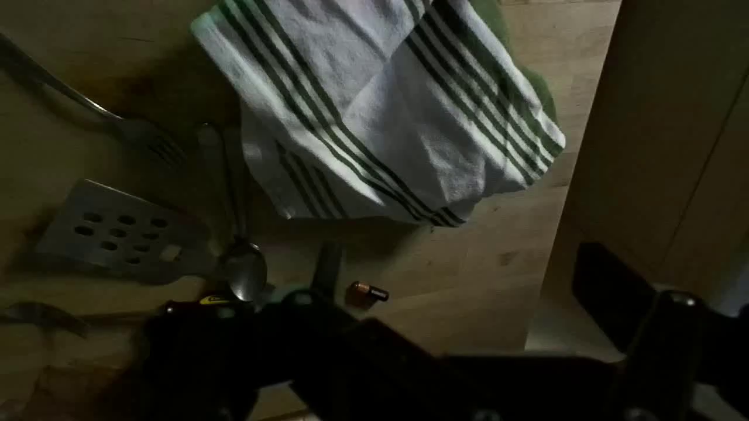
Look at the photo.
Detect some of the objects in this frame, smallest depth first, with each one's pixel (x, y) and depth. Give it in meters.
metal fork: [141, 133]; 0.370 m
striped dish towel: [413, 111]; 0.377 m
metal slotted spatula: [97, 224]; 0.391 m
metal spoon: [243, 266]; 0.458 m
black copper battery: [379, 294]; 0.537 m

